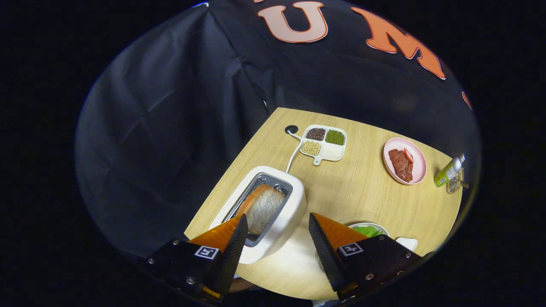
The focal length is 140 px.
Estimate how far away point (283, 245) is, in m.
0.307
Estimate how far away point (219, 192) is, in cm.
47.0
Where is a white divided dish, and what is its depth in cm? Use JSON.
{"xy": [332, 150], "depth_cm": 43.7}
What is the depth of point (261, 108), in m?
0.912
